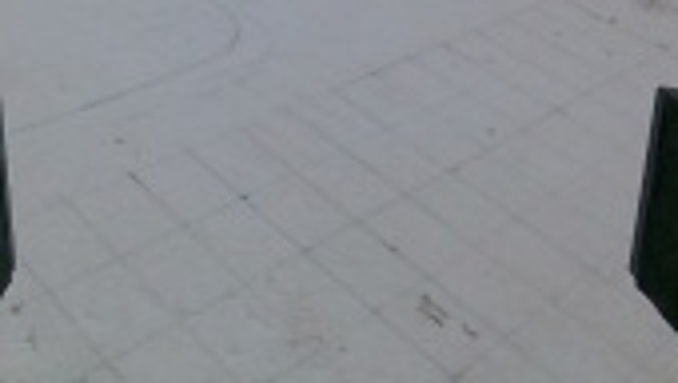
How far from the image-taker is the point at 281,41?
297 millimetres

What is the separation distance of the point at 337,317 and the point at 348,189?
0.047 metres

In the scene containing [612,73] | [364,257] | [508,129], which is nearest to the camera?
[364,257]

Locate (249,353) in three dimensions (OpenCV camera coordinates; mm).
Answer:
(-20, 35, 193)

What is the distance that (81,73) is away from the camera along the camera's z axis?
26.1 centimetres

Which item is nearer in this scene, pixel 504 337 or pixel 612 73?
pixel 504 337

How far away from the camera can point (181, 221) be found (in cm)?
21.9

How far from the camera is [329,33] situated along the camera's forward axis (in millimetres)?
309

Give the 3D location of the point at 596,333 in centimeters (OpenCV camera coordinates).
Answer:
(6.0, 3.3, 21.9)

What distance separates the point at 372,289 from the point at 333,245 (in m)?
0.016

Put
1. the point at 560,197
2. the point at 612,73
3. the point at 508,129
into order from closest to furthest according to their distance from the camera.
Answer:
the point at 560,197, the point at 508,129, the point at 612,73

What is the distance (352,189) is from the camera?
0.243 m

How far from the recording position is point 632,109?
306 mm

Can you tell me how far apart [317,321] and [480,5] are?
7.42 inches

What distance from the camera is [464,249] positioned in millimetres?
233

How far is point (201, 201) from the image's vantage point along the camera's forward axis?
0.744 feet

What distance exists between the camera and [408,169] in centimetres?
25.5

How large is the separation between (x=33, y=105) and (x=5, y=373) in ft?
0.310

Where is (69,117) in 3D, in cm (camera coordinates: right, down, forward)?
(-7.8, -2.1, 24.2)

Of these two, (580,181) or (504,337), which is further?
(580,181)

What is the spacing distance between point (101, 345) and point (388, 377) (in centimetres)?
6.2

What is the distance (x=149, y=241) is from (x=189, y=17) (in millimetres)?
114

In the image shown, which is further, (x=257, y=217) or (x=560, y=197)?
(x=560, y=197)
